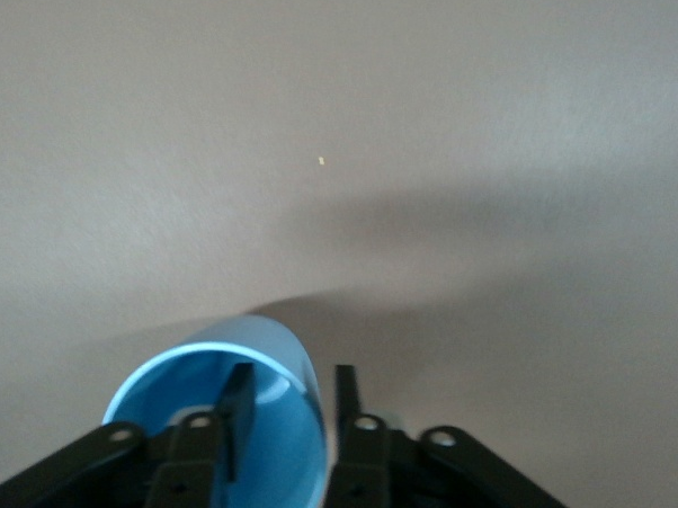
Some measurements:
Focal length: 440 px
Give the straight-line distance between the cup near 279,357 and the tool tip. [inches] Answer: 0.9 in.
